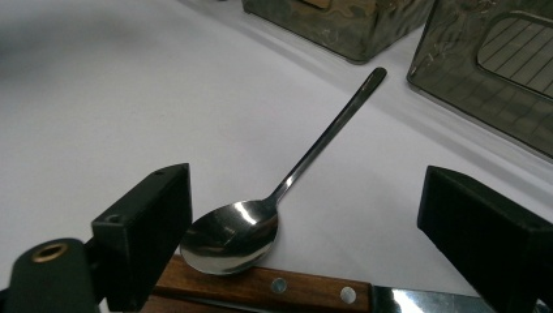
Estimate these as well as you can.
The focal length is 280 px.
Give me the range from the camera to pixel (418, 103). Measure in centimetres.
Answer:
Somewhere near 19 centimetres.
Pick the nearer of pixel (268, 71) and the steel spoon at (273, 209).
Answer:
It's the steel spoon at (273, 209).
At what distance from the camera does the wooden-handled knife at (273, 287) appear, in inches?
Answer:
It's roughly 4 inches from the lens.
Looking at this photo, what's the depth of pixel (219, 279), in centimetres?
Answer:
I'd say 12 centimetres.
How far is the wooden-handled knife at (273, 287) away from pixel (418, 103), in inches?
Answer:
It comes to 6 inches.
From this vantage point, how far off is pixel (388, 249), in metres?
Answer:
It's about 0.13 metres away.
